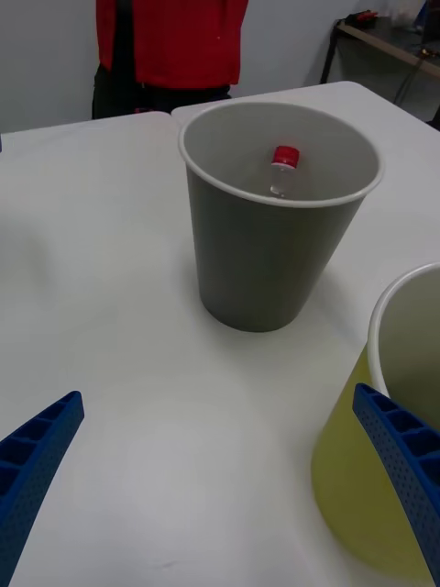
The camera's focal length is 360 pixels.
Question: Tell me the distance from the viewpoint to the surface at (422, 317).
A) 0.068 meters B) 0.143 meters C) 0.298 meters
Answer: C

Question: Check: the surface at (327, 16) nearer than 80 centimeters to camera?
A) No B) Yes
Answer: A

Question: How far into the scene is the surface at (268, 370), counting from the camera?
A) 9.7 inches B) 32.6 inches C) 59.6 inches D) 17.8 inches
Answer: D

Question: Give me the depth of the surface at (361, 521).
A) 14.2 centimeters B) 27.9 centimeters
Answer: B

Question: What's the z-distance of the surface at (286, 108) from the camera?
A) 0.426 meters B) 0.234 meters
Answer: A

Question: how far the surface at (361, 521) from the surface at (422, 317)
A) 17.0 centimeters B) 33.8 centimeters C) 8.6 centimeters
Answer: A

